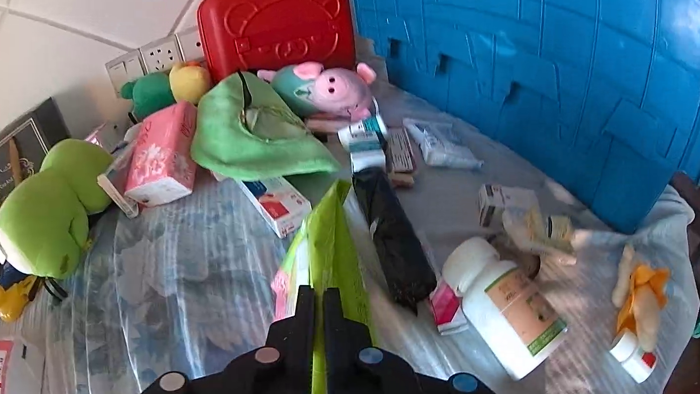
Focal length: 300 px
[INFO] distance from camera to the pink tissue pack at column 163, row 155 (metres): 0.30
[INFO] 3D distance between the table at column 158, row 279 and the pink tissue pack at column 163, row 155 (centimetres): 14
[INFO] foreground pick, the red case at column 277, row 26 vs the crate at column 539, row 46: crate
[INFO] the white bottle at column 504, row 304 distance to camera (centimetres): 16
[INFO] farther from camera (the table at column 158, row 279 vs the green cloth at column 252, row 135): green cloth
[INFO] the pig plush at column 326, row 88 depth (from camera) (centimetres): 36
